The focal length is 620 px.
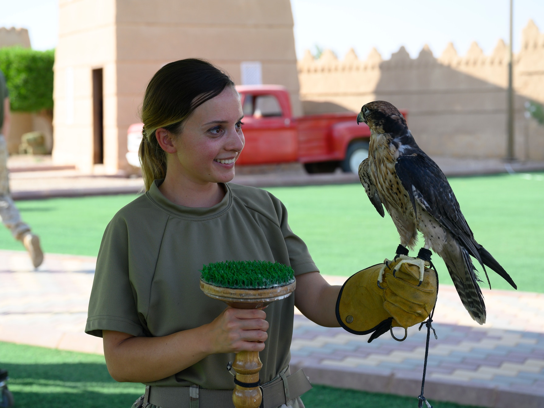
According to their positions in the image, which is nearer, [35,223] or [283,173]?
[35,223]

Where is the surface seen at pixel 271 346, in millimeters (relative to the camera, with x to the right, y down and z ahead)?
(-1, 444, 1938)

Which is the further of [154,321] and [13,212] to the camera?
[13,212]

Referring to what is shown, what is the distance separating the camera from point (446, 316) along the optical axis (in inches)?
197

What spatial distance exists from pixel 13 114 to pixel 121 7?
50.2 feet

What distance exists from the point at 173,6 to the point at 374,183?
16.8 m

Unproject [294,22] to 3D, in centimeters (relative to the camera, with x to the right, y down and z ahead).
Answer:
(69, -558, 1922)

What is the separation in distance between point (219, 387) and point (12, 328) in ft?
11.0

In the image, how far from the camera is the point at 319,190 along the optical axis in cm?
1414

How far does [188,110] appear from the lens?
5.99 ft

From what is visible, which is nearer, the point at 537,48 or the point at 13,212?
the point at 13,212

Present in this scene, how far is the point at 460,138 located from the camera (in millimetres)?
23500

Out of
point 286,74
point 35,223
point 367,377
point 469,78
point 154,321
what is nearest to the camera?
point 154,321

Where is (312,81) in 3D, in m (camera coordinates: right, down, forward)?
(1.66, -4.97, 25.38)

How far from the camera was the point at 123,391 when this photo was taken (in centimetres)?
369

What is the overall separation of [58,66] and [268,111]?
282 inches

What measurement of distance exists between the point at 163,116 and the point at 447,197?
0.91 meters

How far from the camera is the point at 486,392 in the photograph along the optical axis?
3.51m

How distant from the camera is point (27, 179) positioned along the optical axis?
17.0 m

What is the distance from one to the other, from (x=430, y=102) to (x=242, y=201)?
23133 millimetres

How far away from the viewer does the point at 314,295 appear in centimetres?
211

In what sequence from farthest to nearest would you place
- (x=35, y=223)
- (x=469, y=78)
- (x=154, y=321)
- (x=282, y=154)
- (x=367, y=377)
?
(x=469, y=78), (x=282, y=154), (x=35, y=223), (x=367, y=377), (x=154, y=321)

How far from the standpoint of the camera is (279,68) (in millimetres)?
19141
